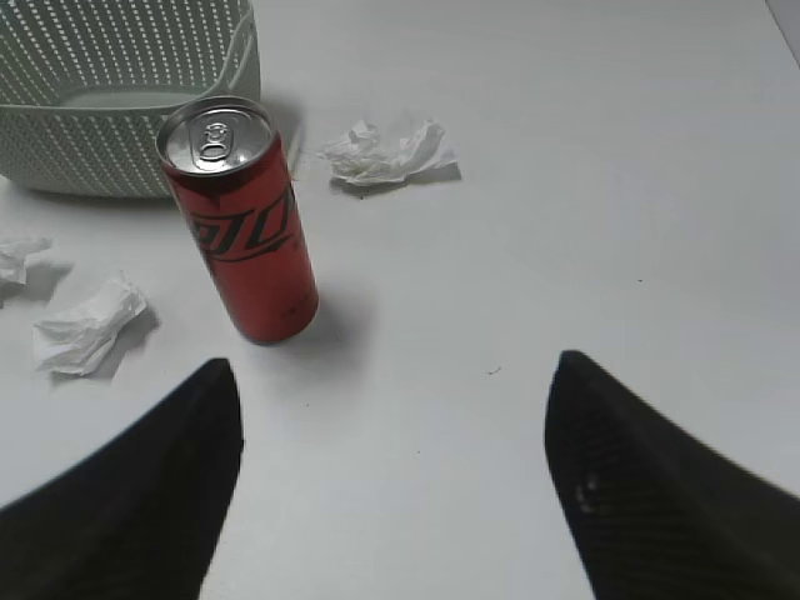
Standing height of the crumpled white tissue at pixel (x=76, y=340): 2.5 centimeters
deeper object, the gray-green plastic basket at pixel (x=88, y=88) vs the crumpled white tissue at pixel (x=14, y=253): the gray-green plastic basket
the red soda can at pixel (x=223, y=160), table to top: 14.6 centimeters
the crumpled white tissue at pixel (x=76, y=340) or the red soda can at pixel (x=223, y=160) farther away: the crumpled white tissue
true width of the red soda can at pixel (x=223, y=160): 5.3 centimeters
